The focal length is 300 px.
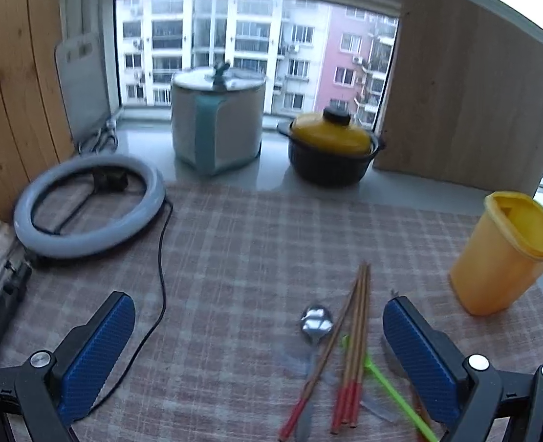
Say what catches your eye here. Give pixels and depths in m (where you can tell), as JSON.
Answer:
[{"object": "green plastic stick", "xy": [394, 394], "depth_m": 0.252}, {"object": "white-and-teal cooker", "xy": [218, 123], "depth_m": 0.440}, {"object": "ring light", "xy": [89, 206]}, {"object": "yellow tub", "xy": [504, 265], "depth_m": 0.278}, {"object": "yellow lid", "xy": [328, 147], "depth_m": 0.475}, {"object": "metal spoon", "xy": [316, 323], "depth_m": 0.317}]

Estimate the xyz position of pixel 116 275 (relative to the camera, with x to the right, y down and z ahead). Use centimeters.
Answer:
(-18.9, 6.8, 33.0)

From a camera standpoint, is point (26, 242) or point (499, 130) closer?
point (26, 242)

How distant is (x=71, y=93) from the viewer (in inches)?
18.36

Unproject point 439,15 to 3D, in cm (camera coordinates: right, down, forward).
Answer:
(33.3, -38.9, 41.4)

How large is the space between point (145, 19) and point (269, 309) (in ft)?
2.11

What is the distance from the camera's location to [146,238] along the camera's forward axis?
15.04 inches

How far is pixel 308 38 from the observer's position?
56.7 cm

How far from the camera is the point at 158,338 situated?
28.0cm

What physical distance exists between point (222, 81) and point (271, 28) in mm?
221

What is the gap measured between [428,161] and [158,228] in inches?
21.98

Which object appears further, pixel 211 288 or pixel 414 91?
pixel 414 91

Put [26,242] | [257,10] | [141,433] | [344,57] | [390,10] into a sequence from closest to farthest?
[141,433]
[26,242]
[390,10]
[257,10]
[344,57]

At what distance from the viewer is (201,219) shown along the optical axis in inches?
16.68

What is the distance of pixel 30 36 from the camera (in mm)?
300

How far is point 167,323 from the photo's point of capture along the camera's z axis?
0.972 ft

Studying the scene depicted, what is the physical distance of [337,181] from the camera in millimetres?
514

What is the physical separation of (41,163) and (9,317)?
0.30m
